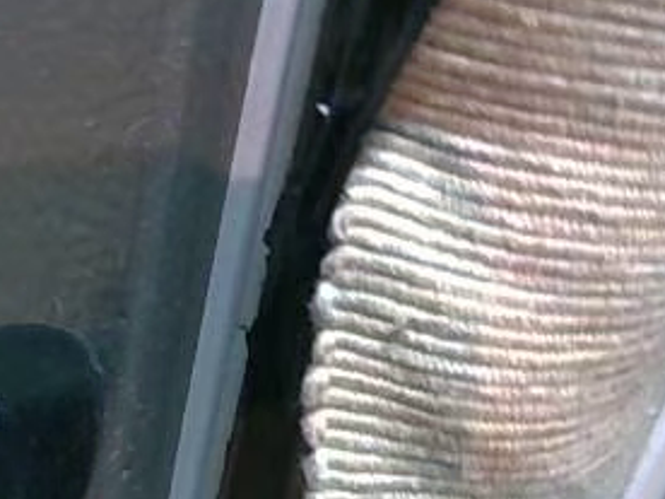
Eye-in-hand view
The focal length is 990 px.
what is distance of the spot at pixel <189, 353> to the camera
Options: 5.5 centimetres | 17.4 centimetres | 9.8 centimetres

9.8 centimetres

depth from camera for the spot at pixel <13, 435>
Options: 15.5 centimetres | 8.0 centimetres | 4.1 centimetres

8.0 centimetres

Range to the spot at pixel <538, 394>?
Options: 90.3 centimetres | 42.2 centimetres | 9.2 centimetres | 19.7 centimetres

9.2 centimetres

